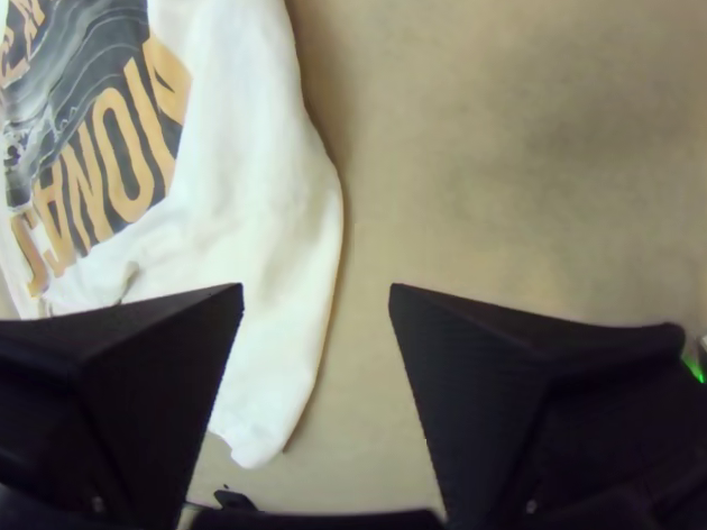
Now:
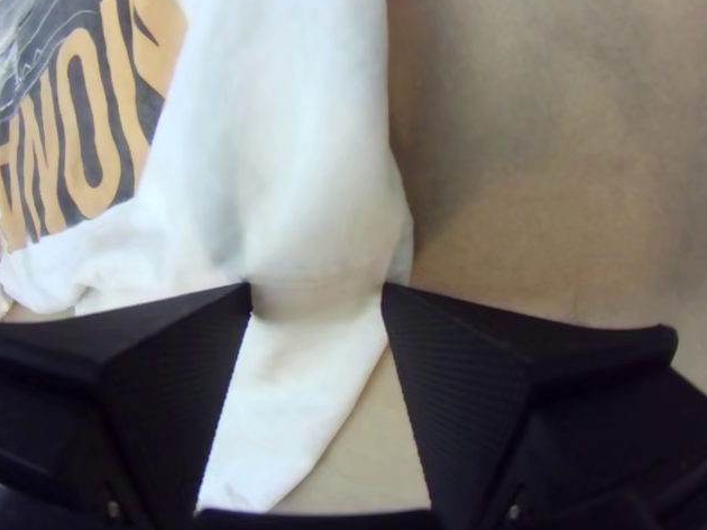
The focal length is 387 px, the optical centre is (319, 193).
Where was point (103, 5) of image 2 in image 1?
[126, 69]
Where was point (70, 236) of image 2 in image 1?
[116, 239]
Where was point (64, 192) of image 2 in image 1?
[110, 208]
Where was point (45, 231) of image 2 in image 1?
[95, 242]
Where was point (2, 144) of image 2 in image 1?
[47, 186]
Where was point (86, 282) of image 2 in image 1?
[133, 263]
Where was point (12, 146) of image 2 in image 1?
[57, 186]
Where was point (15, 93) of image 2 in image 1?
[55, 144]
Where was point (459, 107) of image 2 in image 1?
[352, 96]
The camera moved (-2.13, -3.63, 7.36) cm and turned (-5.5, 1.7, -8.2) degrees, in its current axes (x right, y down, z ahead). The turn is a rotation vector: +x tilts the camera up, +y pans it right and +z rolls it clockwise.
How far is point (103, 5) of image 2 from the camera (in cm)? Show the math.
In image 1: (126, 69)
Lens distortion: too large to triangulate
Depth by eye ≈ 15.9 cm
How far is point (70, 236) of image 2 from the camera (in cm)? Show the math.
In image 1: (116, 239)
Lens distortion: too large to triangulate
Depth by eye ≈ 18.7 cm
